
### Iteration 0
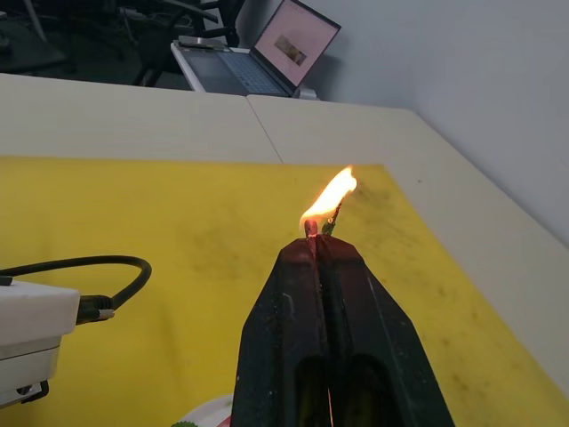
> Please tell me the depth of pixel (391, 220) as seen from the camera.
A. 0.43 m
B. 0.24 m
A.
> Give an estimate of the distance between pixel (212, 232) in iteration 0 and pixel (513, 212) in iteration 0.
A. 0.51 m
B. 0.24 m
A.
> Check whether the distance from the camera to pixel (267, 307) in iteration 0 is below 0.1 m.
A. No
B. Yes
B.

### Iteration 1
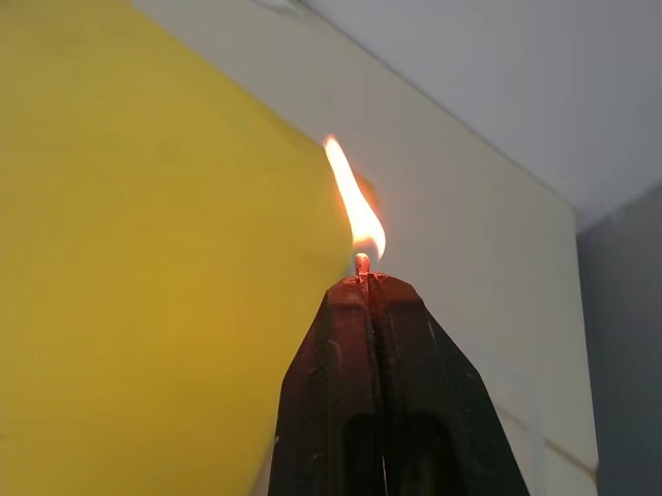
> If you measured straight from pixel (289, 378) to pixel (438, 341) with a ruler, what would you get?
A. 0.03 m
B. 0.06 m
A.

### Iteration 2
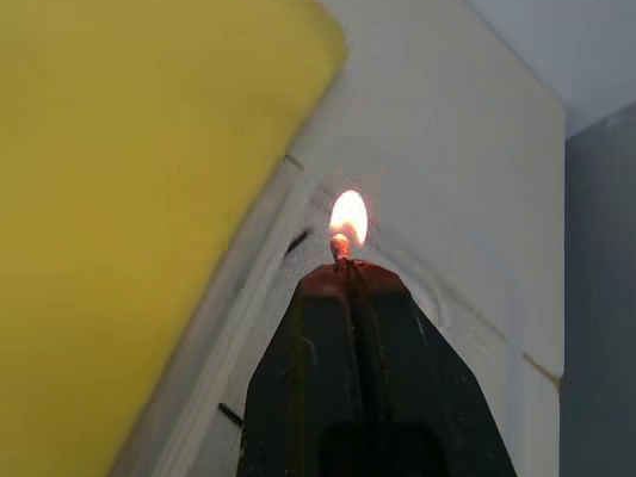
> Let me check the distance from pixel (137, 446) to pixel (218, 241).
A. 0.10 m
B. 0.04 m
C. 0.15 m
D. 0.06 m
A.
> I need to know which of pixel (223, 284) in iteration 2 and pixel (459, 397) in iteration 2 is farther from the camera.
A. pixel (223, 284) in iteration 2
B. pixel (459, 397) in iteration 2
A.
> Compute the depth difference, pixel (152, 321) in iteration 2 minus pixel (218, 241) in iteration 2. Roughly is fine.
-0.03 m
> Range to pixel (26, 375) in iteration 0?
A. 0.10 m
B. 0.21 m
A.
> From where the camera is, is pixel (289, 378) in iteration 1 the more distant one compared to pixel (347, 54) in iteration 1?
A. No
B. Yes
A.
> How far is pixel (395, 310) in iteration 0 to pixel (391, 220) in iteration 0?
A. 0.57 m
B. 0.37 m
B.
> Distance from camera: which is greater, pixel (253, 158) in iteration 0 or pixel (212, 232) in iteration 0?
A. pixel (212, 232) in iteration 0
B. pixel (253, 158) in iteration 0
B.
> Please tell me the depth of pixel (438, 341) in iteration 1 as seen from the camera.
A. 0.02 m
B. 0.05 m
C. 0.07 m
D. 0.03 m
C.
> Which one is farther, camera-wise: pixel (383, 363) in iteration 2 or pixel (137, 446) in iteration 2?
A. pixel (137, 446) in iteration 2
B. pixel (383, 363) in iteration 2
A.
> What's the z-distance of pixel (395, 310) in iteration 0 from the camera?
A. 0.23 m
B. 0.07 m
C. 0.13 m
B.
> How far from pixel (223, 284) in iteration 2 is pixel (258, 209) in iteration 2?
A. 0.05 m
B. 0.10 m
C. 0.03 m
A.
